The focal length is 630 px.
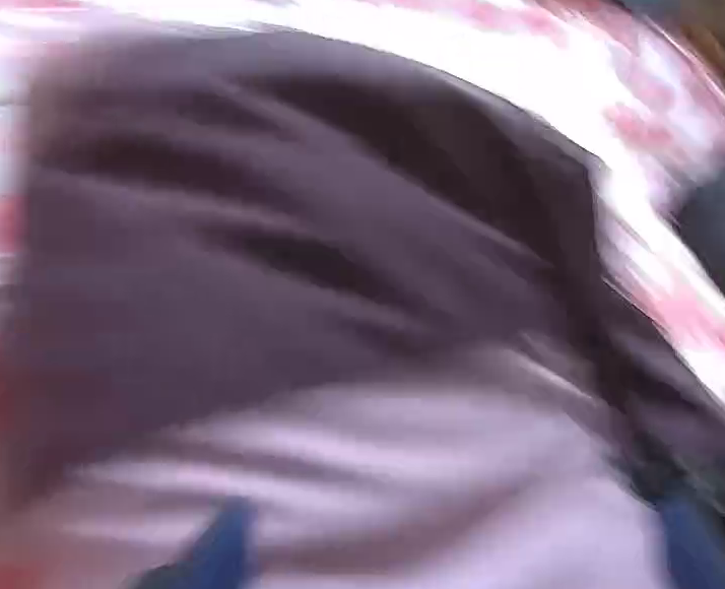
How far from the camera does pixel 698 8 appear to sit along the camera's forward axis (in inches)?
45.42

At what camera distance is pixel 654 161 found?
0.731 meters

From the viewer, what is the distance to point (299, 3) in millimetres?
693

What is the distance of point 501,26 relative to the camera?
83.4 cm

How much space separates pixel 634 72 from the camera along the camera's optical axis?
0.863m

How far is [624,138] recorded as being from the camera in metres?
0.739

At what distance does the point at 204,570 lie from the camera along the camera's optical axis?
0.318ft

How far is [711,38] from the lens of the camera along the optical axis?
112.5cm

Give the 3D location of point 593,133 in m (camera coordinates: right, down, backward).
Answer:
(0.281, -0.206, -0.728)

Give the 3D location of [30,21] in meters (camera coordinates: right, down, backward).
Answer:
(-0.335, -0.272, -0.518)
